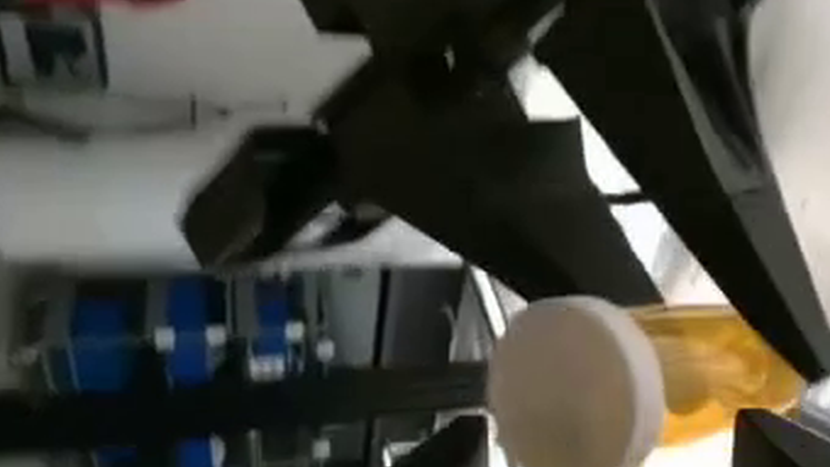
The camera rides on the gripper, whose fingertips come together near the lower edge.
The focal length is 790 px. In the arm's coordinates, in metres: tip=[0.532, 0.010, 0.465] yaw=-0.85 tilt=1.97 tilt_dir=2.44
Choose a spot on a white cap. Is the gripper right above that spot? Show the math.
White cap: at (577, 389)
Where the gripper would land: (608, 446)
Offset right in the picture ≈ 0.004 m
Offset up in the picture ≈ -0.010 m, ignoring height (the point only appears above the landing spot because of the viewpoint)
Picture right, in the arm's axes = (cos(yaw), sin(yaw)) = (cos(-0.85), sin(-0.85)) = (0.660, -0.751)
Picture up, in the arm's axes = (-sin(yaw), cos(yaw)) = (0.751, 0.660)
Move = offset right * picture right + offset up * picture up = 0.004 * (0.660, -0.751) + (-0.010) * (0.751, 0.660) = (-0.005, -0.010) m
New position = tip + move = (0.532, 0.010) + (-0.005, -0.010) = (0.527, 0.000) m
Length of the move = sqrt((-0.005)^2 + (-0.010)^2) = 0.011 m
Lined up (within 0.02 m)? 0.011 < 0.02, so yes
